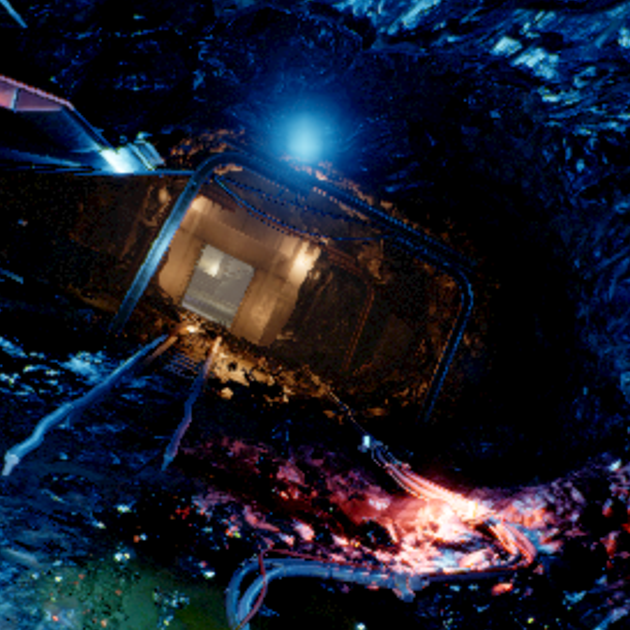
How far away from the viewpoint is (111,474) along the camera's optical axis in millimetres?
5186

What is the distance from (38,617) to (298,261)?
71.6ft

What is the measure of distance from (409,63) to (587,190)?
7.47 feet

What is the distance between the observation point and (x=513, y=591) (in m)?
5.11

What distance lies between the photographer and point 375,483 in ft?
27.5

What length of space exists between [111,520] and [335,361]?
19.6m

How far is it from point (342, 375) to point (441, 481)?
11733 millimetres

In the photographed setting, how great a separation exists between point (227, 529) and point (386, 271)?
14.1 metres

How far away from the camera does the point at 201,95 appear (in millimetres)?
9423

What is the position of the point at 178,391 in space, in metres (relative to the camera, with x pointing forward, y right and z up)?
(9.25, -1.70, -1.02)

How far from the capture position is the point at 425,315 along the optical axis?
17567 millimetres

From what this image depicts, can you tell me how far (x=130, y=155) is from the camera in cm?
838

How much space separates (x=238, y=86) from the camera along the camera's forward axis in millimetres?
9635

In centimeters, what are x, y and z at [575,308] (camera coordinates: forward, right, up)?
(911, 319, 1)

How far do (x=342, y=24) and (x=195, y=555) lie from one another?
3.23 m

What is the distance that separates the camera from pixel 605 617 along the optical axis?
4891 mm

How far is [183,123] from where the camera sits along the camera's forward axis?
10.2 m

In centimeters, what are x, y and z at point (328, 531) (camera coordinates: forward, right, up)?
(626, 12, -194)
